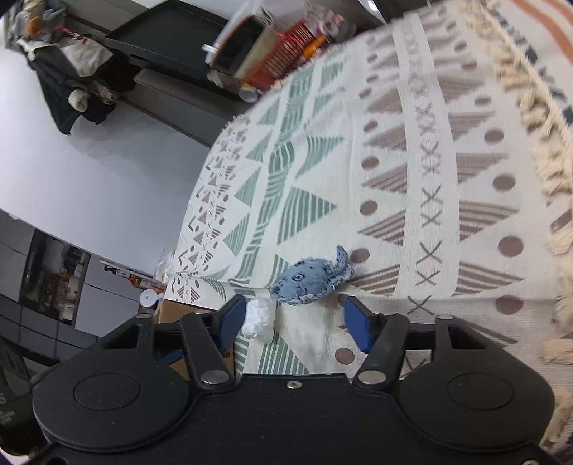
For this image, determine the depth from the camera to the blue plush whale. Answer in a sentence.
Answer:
It's about 20.2 cm away.
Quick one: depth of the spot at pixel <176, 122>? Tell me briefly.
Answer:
About 146.7 cm.
